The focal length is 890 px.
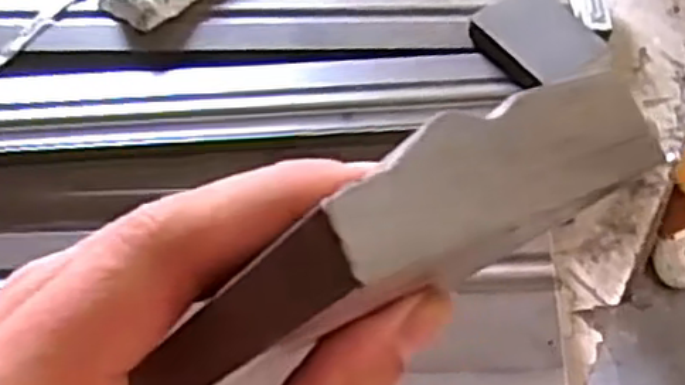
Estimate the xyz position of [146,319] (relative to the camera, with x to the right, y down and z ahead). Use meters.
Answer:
(-0.032, 0.021, 0.149)

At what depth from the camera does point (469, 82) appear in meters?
0.74

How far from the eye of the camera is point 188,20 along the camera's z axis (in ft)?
2.61

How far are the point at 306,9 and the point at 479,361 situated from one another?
35.3cm

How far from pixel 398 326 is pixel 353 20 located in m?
0.64

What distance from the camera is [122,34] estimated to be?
79.7 cm

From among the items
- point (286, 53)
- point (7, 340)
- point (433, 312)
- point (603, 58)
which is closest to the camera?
point (7, 340)

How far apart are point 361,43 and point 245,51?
0.10 metres

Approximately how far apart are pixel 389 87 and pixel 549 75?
0.448ft

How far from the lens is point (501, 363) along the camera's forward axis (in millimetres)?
646

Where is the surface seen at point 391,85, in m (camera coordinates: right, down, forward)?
(0.042, -0.091, 0.755)

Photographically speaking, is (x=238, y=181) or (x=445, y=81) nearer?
(x=238, y=181)

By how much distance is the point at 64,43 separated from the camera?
2.621ft

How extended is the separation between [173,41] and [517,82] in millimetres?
303

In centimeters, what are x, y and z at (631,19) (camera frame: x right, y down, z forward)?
(26.7, -16.0, 79.8)

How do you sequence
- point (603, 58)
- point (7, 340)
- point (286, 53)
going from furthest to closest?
1. point (286, 53)
2. point (603, 58)
3. point (7, 340)

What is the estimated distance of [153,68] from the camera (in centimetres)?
78.0

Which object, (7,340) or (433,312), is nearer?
(7,340)

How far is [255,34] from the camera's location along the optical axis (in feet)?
2.58

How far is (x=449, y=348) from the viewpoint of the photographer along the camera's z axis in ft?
2.14

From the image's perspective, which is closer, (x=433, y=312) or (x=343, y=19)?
(x=433, y=312)

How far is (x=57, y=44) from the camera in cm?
80.0
